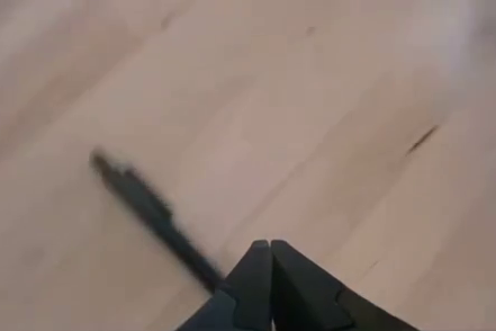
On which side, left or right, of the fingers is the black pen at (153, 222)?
left

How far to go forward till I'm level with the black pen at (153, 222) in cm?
That'd be 5.5 cm.

